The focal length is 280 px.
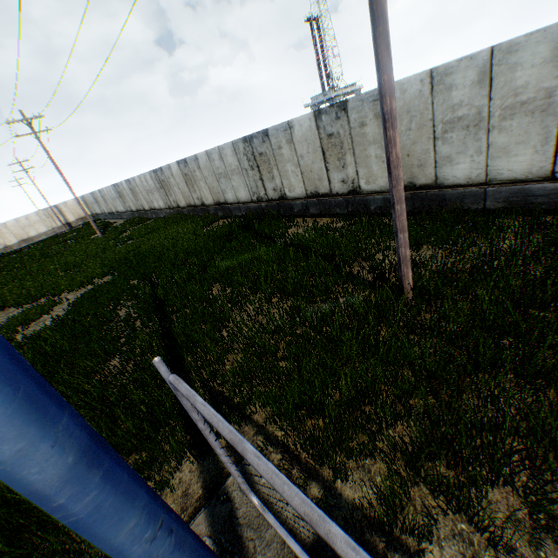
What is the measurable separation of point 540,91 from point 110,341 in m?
11.7

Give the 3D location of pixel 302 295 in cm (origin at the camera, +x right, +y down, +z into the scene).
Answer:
(53, 37, 645)

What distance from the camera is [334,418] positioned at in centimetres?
363

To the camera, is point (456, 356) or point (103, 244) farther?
point (103, 244)

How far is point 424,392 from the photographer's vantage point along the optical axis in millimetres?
3504

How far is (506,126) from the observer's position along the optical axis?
21.0 ft

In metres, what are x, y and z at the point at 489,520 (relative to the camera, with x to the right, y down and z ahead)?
(1.80, 2.06, 2.38)

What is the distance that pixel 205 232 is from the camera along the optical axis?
14.4m

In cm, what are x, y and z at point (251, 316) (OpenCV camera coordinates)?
(-67, 90, 680)

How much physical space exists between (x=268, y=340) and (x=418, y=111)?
7.12m

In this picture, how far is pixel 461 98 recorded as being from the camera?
21.9 feet

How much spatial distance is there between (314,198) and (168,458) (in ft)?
32.4

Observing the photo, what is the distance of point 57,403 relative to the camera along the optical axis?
115cm

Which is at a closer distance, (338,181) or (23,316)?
(338,181)

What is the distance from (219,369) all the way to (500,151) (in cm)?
810

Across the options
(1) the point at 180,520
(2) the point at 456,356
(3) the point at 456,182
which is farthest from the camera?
(3) the point at 456,182

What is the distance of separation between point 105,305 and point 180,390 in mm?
9845

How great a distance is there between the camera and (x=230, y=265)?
9.35 m

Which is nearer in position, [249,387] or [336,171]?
[249,387]

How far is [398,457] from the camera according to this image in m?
3.16

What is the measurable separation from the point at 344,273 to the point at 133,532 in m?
5.78

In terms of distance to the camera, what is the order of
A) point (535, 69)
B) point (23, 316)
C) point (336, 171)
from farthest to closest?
point (23, 316), point (336, 171), point (535, 69)

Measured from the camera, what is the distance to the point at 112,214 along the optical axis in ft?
111
